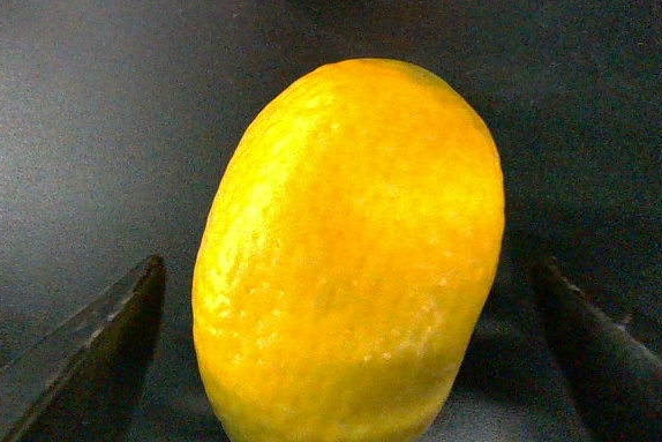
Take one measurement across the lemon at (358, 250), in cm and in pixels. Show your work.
True span: about 5.1 cm
Endpoints: (198, 250), (499, 250)
Span in pixels = 499 - 198 = 301 px
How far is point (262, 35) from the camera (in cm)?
13.3
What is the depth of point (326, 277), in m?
0.07
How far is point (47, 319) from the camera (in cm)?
11.8
